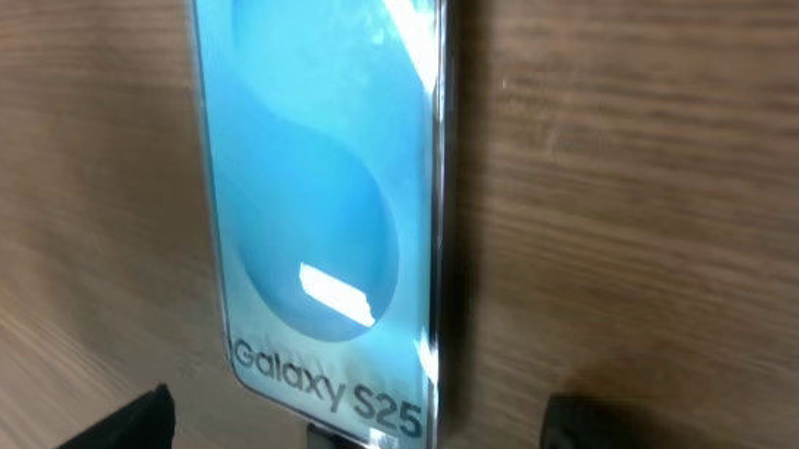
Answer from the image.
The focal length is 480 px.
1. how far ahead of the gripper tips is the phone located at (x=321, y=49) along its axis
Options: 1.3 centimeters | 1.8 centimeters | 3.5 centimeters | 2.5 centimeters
3.5 centimeters
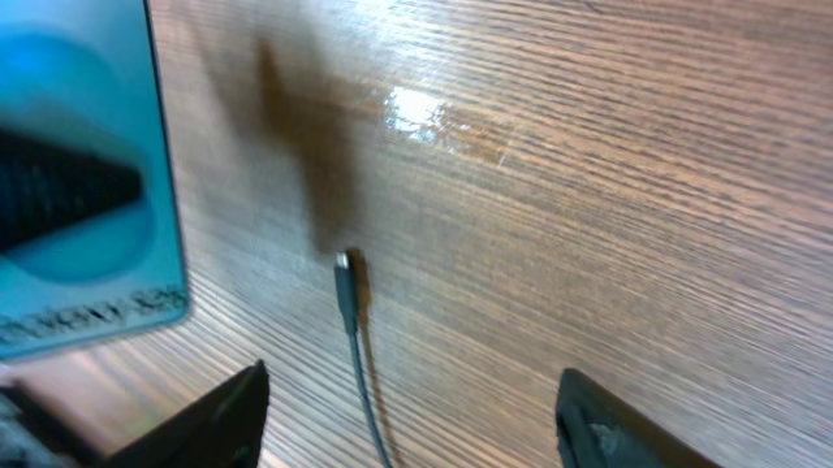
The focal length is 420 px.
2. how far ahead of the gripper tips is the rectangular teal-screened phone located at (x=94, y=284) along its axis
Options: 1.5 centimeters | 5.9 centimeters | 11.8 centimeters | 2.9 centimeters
5.9 centimeters
